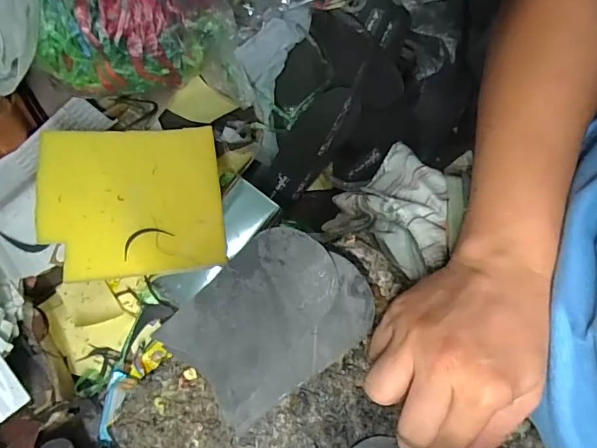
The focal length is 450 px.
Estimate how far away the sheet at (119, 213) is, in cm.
70.1
